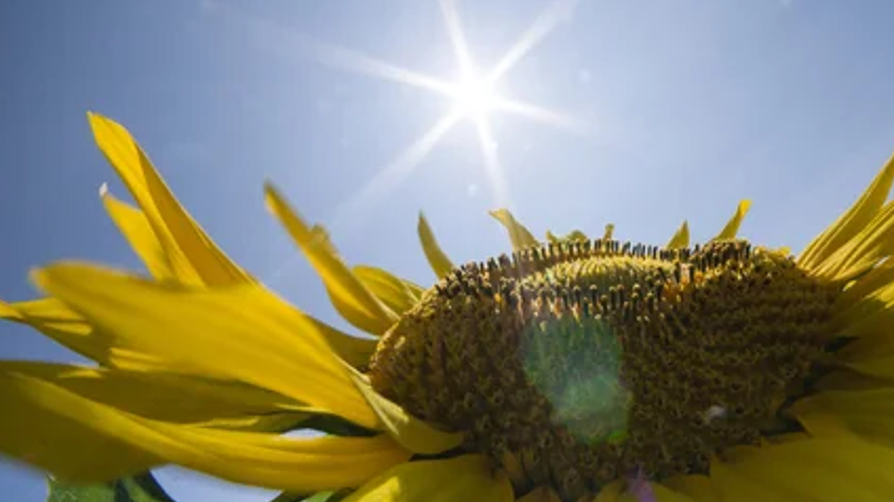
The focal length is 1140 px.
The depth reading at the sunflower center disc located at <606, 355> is 30 centimeters.
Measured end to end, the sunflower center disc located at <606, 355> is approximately 12 centimeters.
